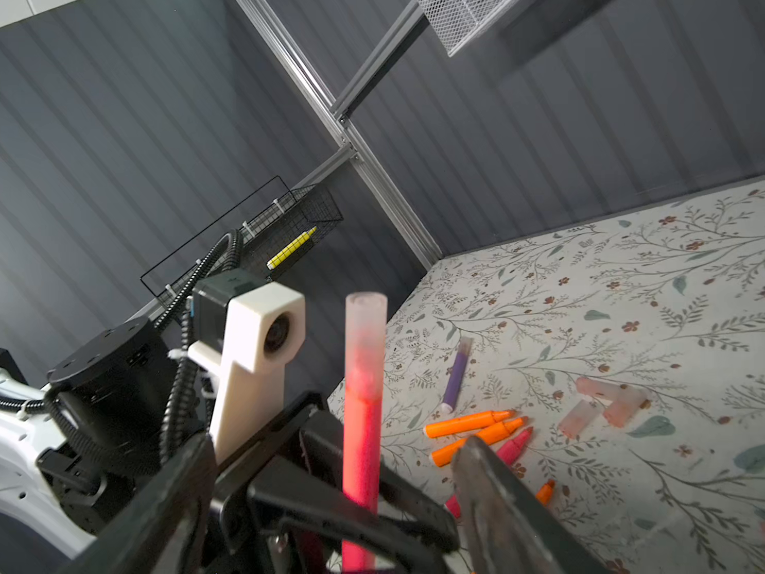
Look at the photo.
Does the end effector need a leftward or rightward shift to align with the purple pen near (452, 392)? For the purple pen near (452, 392), it's right.
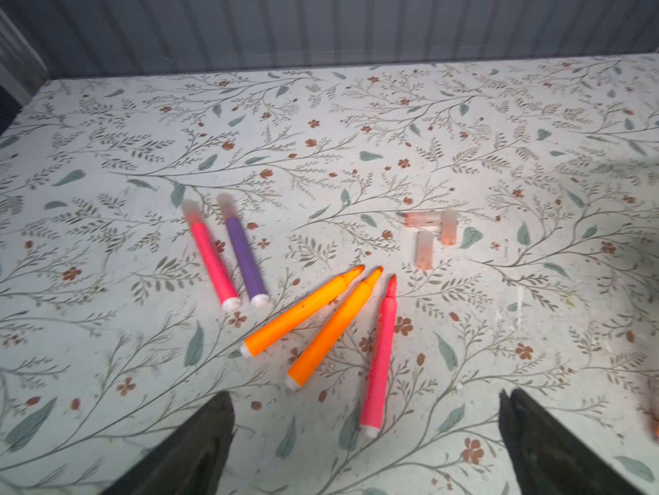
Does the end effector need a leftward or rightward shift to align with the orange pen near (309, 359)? For the orange pen near (309, 359), it's left.
